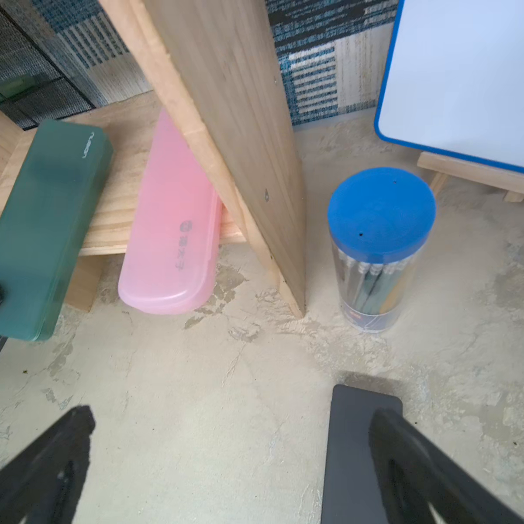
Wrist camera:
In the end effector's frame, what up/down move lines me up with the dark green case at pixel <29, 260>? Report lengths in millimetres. 35 down
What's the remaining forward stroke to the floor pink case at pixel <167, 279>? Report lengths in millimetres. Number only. 119
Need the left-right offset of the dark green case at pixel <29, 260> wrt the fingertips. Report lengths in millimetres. 188 left
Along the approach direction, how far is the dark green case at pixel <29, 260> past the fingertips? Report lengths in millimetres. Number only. 179
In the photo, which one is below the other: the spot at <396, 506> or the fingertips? the spot at <396, 506>
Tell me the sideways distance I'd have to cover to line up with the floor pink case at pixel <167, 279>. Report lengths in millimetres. 47 left
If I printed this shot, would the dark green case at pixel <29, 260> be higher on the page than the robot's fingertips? yes
